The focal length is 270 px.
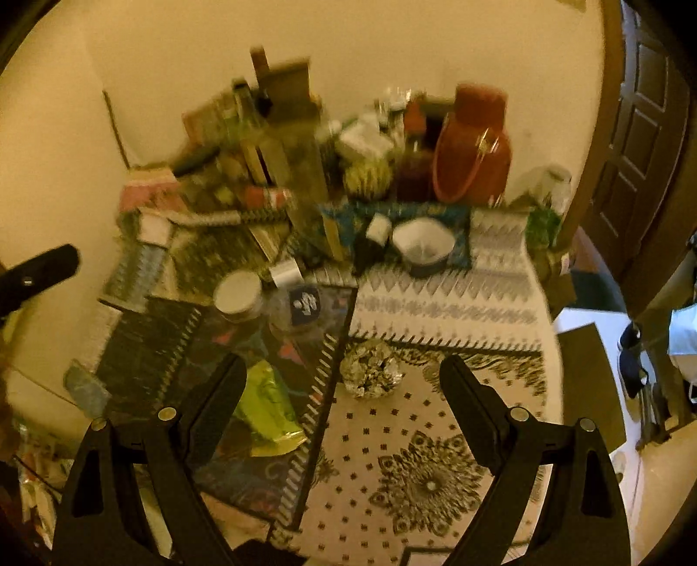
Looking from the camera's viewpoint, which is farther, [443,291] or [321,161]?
[321,161]

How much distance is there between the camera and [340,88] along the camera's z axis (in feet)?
1.618

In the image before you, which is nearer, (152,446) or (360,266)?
(152,446)

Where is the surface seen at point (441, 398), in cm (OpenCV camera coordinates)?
(9.4, 10.4, 22.4)

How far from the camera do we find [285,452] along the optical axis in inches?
7.99

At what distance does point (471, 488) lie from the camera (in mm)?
164

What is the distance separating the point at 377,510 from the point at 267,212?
1.310ft

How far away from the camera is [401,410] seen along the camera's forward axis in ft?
0.736

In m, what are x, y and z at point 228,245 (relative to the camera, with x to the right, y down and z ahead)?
(-0.184, -0.068, 0.403)

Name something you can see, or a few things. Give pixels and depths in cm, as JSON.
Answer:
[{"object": "dark label", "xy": [301, 307], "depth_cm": 30.5}, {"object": "red thermos", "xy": [473, 148], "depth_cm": 25.9}, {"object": "bench", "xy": [436, 479], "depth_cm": 17.8}]

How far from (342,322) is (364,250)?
0.093m

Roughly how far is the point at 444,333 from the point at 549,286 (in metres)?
0.506

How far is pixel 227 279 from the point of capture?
32.9cm

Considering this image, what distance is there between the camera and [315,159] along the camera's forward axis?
0.377 meters

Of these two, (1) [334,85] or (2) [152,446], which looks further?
(1) [334,85]

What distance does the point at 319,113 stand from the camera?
1.112ft

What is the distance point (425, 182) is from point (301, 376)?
0.303 m

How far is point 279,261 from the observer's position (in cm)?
36.3
